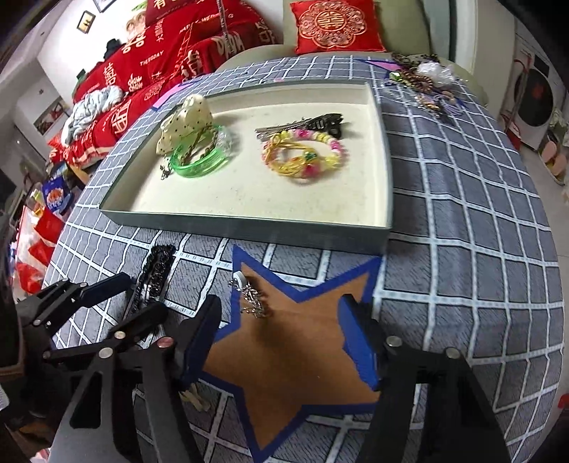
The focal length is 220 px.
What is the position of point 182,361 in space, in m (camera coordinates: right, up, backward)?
(-0.035, -0.043, -0.066)

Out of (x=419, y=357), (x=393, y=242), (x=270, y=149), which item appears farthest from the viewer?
(x=270, y=149)

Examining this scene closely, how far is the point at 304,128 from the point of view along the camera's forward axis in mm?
202

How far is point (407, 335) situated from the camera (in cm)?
10.9

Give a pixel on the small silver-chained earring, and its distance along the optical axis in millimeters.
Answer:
[249,296], 141 millimeters

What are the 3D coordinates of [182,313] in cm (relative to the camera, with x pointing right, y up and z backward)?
(-7.3, -5.3, -14.9)

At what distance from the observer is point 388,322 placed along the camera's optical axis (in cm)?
11.6

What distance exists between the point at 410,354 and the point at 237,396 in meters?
0.108

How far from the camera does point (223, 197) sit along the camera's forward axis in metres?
0.189

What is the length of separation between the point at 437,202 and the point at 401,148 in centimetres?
7.0

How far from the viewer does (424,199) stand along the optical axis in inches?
5.81

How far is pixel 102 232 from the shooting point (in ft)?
0.740

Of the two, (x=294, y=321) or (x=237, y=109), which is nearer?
(x=294, y=321)

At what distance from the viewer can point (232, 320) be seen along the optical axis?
139 mm

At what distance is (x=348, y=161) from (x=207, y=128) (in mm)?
166

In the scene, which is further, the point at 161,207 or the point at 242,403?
the point at 161,207

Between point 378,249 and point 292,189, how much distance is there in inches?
3.35

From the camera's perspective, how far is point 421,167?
161 millimetres
